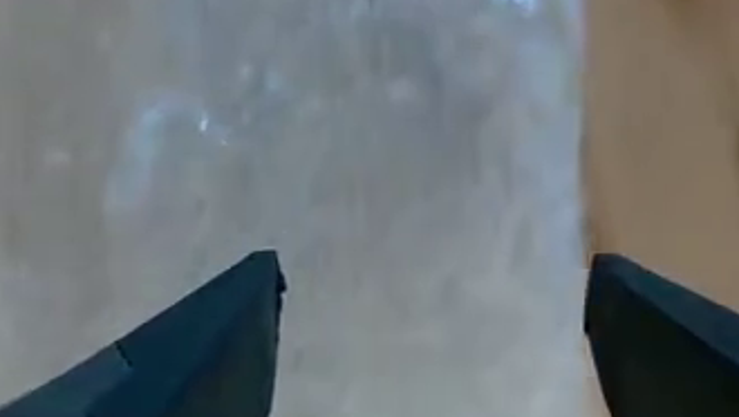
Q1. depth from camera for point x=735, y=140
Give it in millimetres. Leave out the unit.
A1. 149

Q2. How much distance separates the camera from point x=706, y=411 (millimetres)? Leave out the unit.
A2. 76

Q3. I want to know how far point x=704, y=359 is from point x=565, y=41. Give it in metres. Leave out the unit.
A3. 0.087

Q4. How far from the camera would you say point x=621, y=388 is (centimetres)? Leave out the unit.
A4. 9.5

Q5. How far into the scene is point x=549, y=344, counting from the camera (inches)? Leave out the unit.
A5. 5.9

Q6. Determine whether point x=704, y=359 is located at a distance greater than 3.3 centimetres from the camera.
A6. Yes

